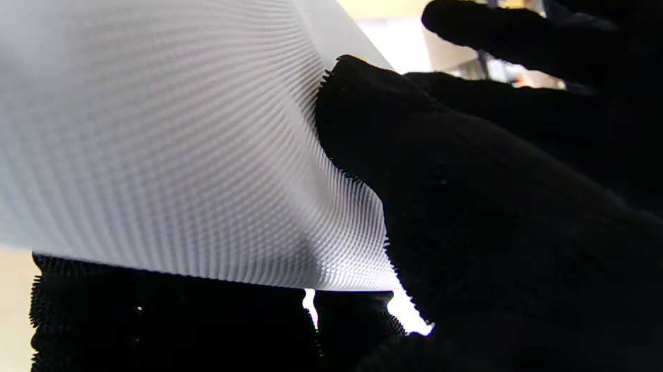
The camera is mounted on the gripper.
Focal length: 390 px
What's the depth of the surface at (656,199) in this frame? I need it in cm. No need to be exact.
approximately 15 centimetres
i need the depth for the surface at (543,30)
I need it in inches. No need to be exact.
approximately 7 inches
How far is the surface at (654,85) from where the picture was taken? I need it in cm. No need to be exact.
approximately 15 centimetres
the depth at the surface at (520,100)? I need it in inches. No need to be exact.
approximately 7 inches
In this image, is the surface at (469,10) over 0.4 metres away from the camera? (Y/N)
N
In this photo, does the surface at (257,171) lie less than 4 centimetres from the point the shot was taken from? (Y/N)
N
